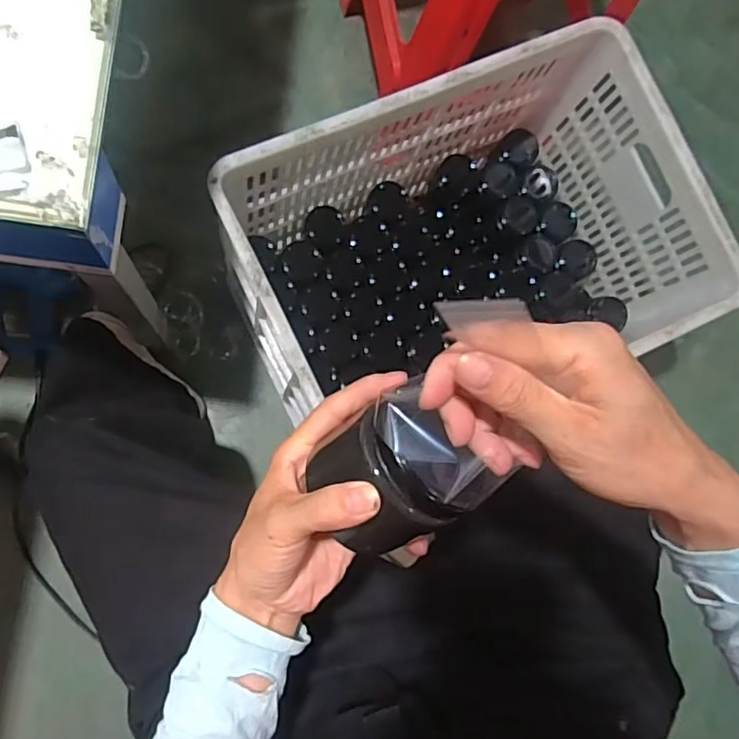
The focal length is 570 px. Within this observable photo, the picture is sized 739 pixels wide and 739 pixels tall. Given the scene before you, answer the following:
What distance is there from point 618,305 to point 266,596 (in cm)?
86.2

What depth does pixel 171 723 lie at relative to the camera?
0.284 meters

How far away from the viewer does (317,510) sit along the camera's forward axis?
253mm

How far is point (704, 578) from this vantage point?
270 millimetres

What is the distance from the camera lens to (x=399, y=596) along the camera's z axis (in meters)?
0.455

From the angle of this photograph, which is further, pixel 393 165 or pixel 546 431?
pixel 393 165

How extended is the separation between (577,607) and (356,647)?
0.182 meters

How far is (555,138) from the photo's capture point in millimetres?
968

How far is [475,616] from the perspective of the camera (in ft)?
1.474

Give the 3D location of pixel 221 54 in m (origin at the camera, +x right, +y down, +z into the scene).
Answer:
(-0.266, -0.548, 1.023)

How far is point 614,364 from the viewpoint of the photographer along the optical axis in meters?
0.227

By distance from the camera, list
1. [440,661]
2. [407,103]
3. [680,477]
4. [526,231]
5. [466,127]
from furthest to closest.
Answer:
[526,231], [466,127], [407,103], [440,661], [680,477]

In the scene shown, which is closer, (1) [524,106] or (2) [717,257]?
(2) [717,257]

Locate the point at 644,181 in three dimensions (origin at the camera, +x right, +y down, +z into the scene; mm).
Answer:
(378, -258, 855)

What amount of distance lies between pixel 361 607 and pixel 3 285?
29.22 inches

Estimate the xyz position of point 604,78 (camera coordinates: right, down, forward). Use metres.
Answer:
(0.316, -0.395, 0.846)

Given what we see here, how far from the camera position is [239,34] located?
1038mm

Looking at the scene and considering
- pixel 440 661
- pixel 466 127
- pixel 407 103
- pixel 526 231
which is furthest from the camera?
pixel 526 231

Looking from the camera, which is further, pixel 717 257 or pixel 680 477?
pixel 717 257

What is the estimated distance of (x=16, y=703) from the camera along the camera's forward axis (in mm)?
800

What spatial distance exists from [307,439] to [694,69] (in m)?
1.244

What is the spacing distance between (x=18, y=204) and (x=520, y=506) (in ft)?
1.523

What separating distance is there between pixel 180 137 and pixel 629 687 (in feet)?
3.204
